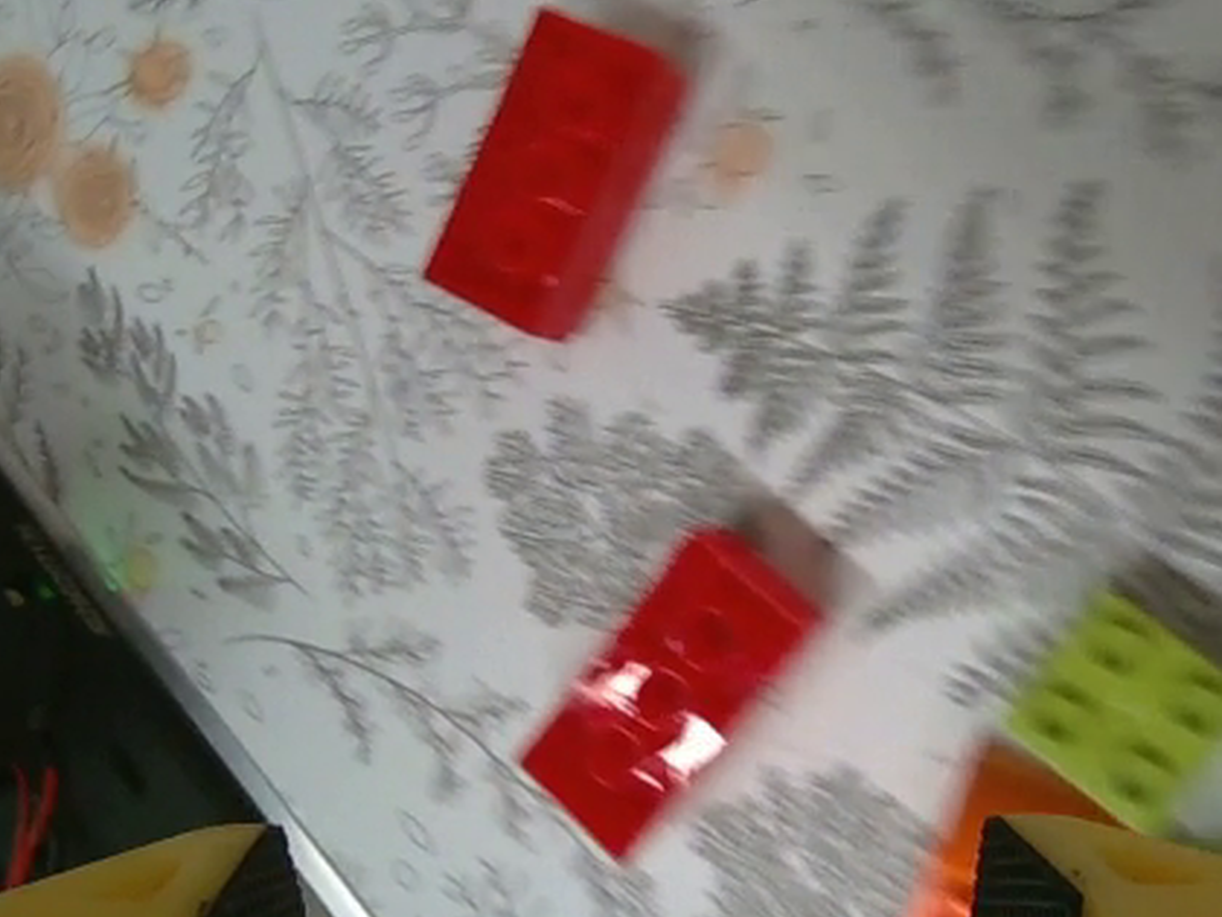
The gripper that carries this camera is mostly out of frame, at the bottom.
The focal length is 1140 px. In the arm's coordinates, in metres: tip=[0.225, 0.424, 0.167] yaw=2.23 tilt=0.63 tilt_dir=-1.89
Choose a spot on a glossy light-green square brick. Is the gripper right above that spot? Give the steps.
Glossy light-green square brick: pixel (1124, 711)
Where the gripper would land: (904, 660)
Offset right in the image ≈ 0.041 m
Offset up in the image ≈ -0.005 m
Image right, in the arm's axes = (cos(yaw), sin(yaw)) = (cos(2.23), sin(2.23)) = (-0.612, 0.790)
Image up, in the arm's axes = (-sin(yaw), cos(yaw)) = (-0.790, -0.612)
Move = offset right * image right + offset up * image up = 0.041 * (-0.612, 0.790) + (-0.005) * (-0.790, -0.612) = (-0.021, 0.035) m
New position = tip + move = (0.225, 0.424) + (-0.021, 0.035) = (0.204, 0.459) m
Distance to move = sqrt((-0.021)^2 + 0.035^2) = 0.041 m
Lined up (within 0.02 m)? 0.041 >= 0.02, so no
